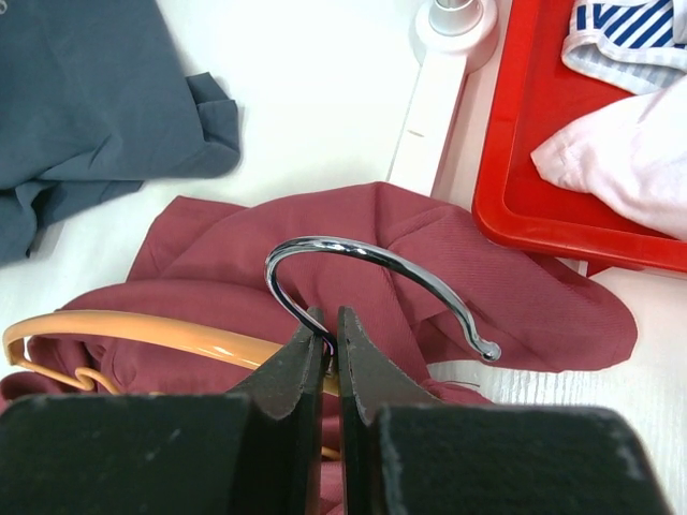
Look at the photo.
In camera coordinates, the spot at (152, 250) has a depth of 0.304 m.
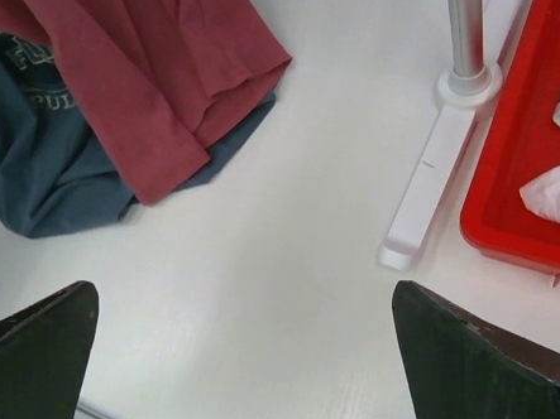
In camera coordinates, the spot at (57, 186) has a depth of 0.546 m.
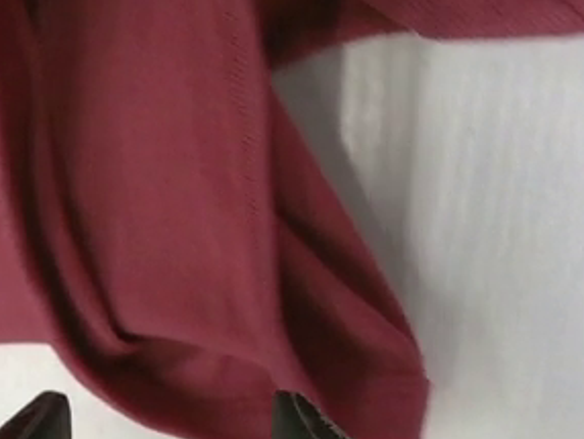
In camera coordinates, the spot at (470, 401) has a depth of 0.229 m.
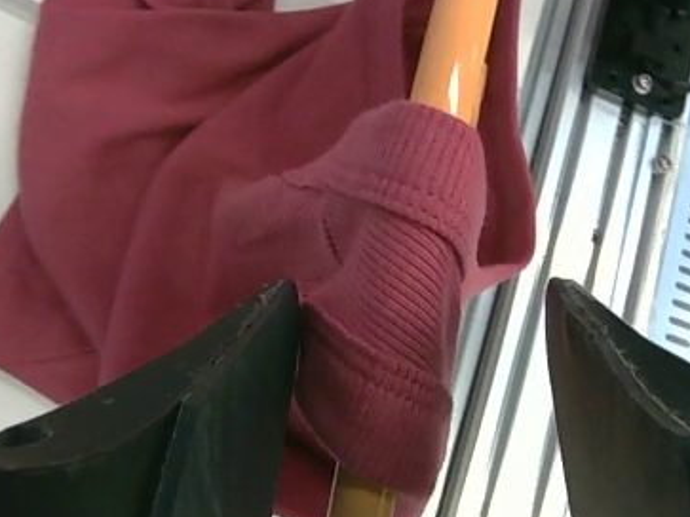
In camera coordinates, the spot at (73, 447) has a depth of 0.074 m.
